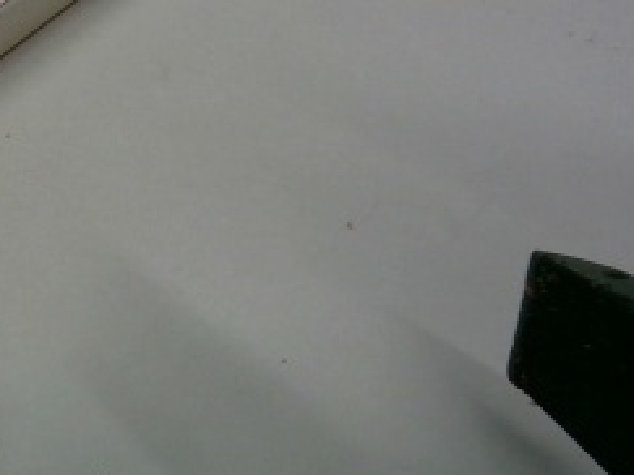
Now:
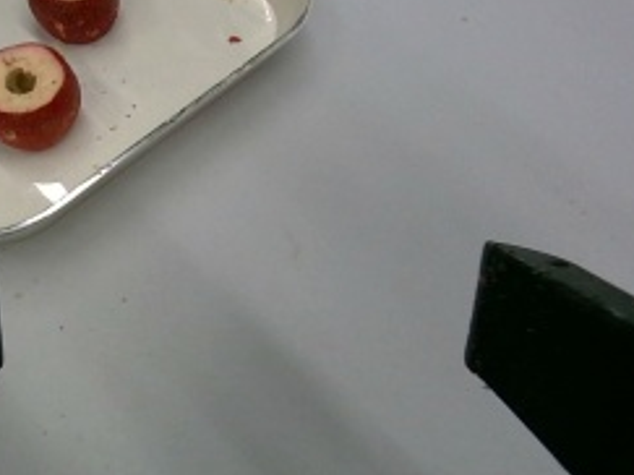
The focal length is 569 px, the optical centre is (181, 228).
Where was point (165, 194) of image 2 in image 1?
[49, 58]
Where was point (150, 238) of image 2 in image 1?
[34, 90]
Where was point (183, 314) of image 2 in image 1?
[60, 136]
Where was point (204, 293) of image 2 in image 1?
[79, 118]
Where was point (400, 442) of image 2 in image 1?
[262, 194]
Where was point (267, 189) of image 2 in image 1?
[139, 35]
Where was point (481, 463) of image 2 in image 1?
[345, 197]
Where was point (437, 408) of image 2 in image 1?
[299, 162]
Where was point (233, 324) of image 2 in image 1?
[104, 135]
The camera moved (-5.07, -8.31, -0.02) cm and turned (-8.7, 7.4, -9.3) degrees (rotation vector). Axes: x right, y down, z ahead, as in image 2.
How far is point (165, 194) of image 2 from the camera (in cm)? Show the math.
Same point in image 1: (49, 58)
Lens distortion: small
Without the rotation = (49, 58) rotated by (8.7, -7.4, 9.3) degrees = (-2, -78)
Disparity in y = -78 − 194 = -272 px
Pixels from centre = -78 − 228 = -306 px
Depth = (focal length × move down − pixels from centre × move ahead) / disparity = (569 × (-8.31) − (-306) × (-0.02)) / (-272) = (-4728.39 − 6.12) / (-272) = -4734.51 / (-272) = 17.4 cm
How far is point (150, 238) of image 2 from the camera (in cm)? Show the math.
Same point in image 1: (34, 90)
Lens distortion: small
Without the rotation = (34, 90) rotated by (8.7, -7.4, 9.3) degrees = (-23, -45)
Disparity in y = -45 − 238 = -283 px
Pixels from centre = -45 − 228 = -273 px
Depth = (focal length × move down − pixels from centre × move ahead) / disparity = (569 × (-8.31) − (-273) × (-0.02)) / (-283) = (-4728.39 − 5.46) / (-283) = -4733.85 / (-283) = 16.7 cm
